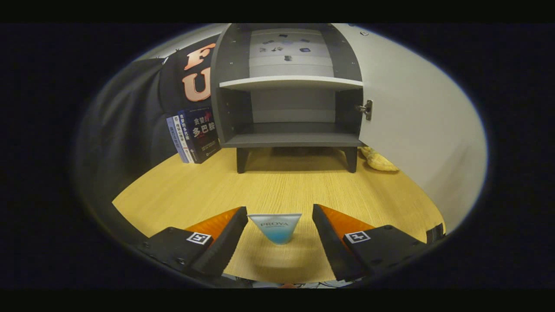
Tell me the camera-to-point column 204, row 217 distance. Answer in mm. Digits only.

271

